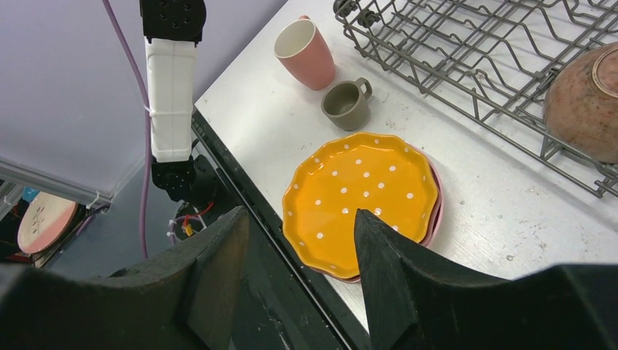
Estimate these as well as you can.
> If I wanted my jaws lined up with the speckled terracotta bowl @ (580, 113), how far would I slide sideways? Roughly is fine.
Estimate: 11 inches right.
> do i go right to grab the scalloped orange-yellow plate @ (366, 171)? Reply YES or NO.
YES
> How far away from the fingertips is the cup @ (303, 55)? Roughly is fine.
The cup @ (303, 55) is 16 inches away.
